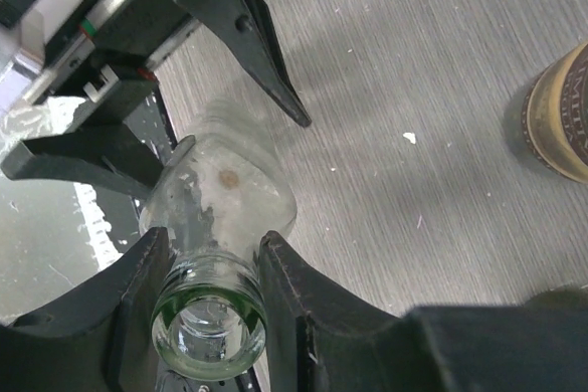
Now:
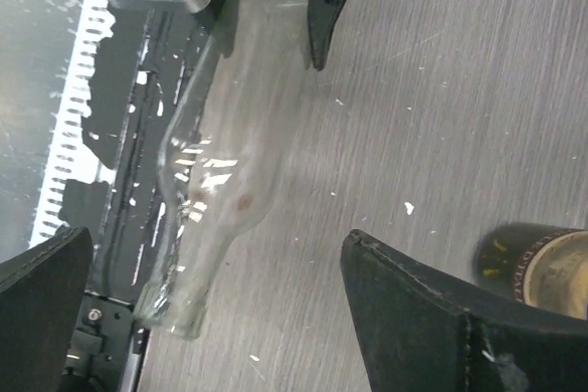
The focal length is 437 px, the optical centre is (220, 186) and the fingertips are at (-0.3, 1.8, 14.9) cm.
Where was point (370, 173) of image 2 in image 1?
[353, 129]
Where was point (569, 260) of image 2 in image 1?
[543, 104]
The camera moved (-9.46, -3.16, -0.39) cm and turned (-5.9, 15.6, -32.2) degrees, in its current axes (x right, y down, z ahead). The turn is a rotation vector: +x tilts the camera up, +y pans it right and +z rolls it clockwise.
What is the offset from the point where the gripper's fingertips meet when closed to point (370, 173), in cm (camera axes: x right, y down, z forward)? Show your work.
Match in image 1: (353, 129)
Lens distortion: small
With the camera's turn undone = (353, 129) rotated by (5.9, -15.6, 32.2) degrees = (258, 134)
Shift in x = 258 - 370 = -112 px
Pixels from centre = 258 - 220 = 38 px
Depth = (focal length * move right - pixels from centre * move ahead) / shift = (437 * (-9.46) - 38 * (-0.39)) / (-112) = (-4134.02 - (-14.82)) / (-112) = -4119.2 / (-112) = 36.8 cm
Right of the camera = (x - centre x) * depth / focal length = (370 - 220) * 36.8 / 437 = 12.6 cm
Down from the camera = (y - centre y) * depth / focal length = (173 - 186) * 36.8 / 437 = -1.1 cm
Offset = (right, down, depth) - fingertips = (12.6, -1.1, 36.8) - (-0.3, 1.8, 14.9) = (12.9, -2.9, 21.9) cm
Between the fingers? no
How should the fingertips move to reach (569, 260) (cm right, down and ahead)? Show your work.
Match in image 1: (543, 104)
Lens distortion: small
With the camera's turn undone = (543, 104) rotated by (5.9, -15.6, 32.2) degrees = (398, 205)
Shift in x = 398 - 569 = -171 px
Pixels from centre = 398 - 220 = 178 px
Depth = (focal length * move right - pixels from centre * move ahead) / shift = (437 * (-9.46) - 178 * (-0.39)) / (-171) = (-4134.02 - (-69.42)) / (-171) = -4064.6 / (-171) = 23.8 cm
Right of the camera: about 19.3 cm
Down from the camera: about 4.1 cm
Offset = (right, down, depth) - fingertips = (19.3, 4.1, 23.8) - (-0.3, 1.8, 14.9) = (19.6, 2.3, 8.9) cm
Between the fingers? no
